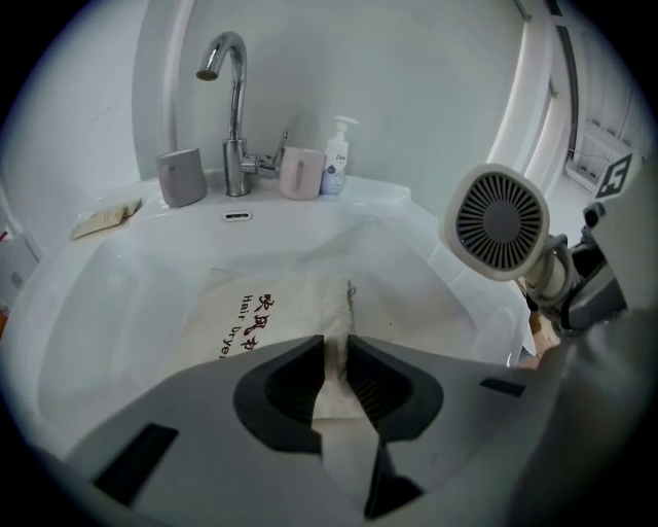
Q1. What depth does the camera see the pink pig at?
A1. pink pig not found

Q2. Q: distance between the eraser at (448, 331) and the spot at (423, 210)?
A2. not in this picture

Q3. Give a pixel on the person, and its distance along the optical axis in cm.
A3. no person visible

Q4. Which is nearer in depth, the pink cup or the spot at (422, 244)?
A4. the pink cup

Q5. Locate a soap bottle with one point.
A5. (336, 157)

